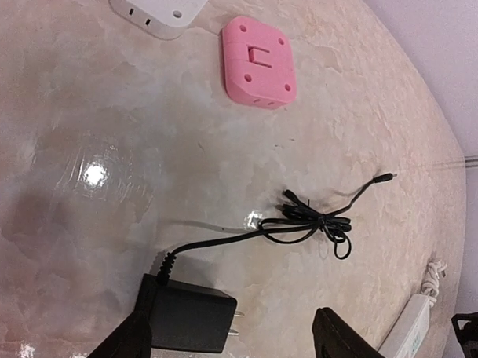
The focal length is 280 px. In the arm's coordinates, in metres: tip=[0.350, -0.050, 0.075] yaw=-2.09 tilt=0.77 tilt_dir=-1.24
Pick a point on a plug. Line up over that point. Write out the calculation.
Plug: pixel (191, 315)
Where the gripper would land: (186, 297)
Gap right in the picture ≈ 0.001 m
Gap up in the picture ≈ -0.011 m
Picture right, in the arm's axes = (cos(yaw), sin(yaw)) = (cos(-2.09), sin(-2.09)) = (-0.496, -0.868)
Picture up, in the arm's axes = (-sin(yaw), cos(yaw)) = (0.868, -0.496)
Move = gap right × picture right + gap up × picture up = 0.001 × (-0.496, -0.868) + (-0.011) × (0.868, -0.496) = (-0.010, 0.005) m
Goal = tip + move = (0.350, -0.050) + (-0.010, 0.005) = (0.340, -0.045) m
Length of the move = √((-0.010)² + 0.005²) = 0.011 m
Lined up already (within 0.02 m)? 0.011 < 0.02, so yes
